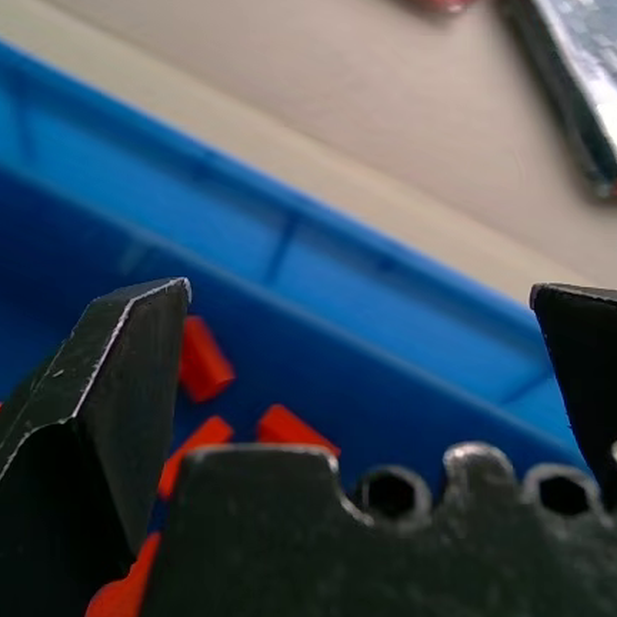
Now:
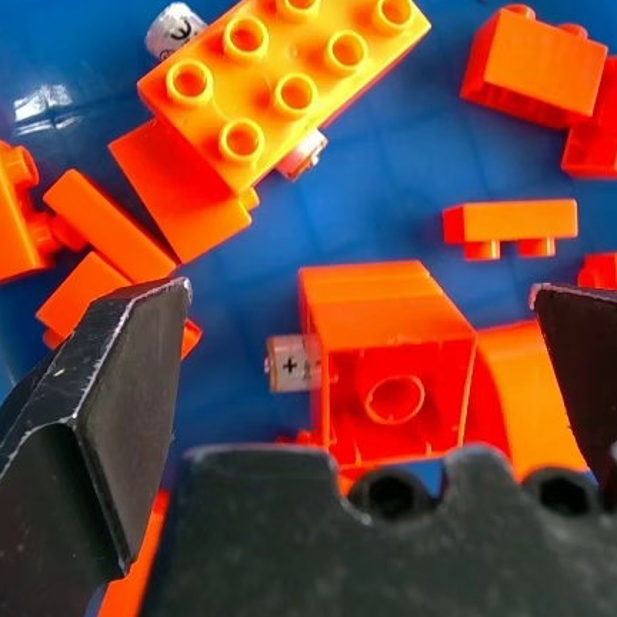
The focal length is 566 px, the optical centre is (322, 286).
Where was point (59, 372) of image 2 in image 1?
on the gripper
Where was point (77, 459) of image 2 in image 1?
on the gripper
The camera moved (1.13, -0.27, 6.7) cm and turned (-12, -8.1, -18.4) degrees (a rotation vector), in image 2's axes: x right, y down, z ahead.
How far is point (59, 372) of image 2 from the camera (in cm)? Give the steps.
Same point in image 1: it moves with the camera, so can't triangulate
Depth ~ 6.7 cm
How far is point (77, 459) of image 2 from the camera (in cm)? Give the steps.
Same point in image 1: it moves with the camera, so can't triangulate
Depth ~ 6.2 cm
